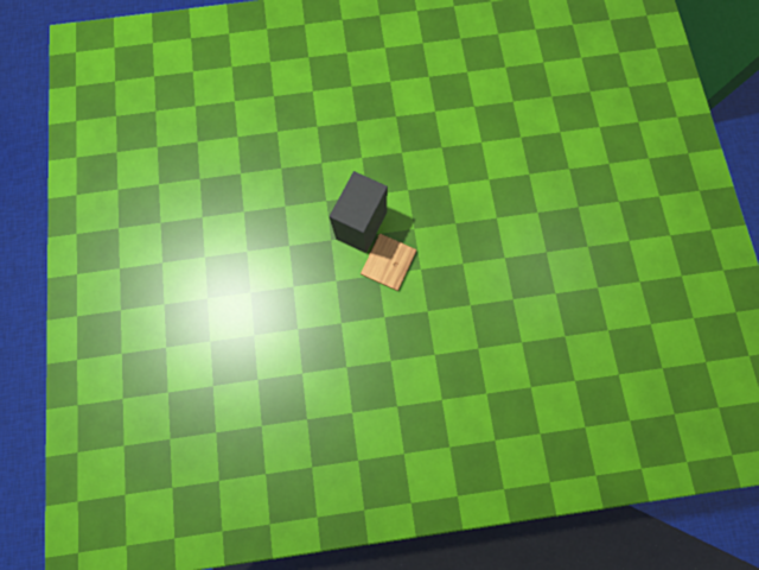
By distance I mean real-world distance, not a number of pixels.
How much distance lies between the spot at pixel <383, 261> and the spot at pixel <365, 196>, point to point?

0.10m

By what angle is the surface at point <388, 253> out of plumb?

90°

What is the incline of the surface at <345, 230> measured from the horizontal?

89°

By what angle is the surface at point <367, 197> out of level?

0°

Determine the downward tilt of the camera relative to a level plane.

78°

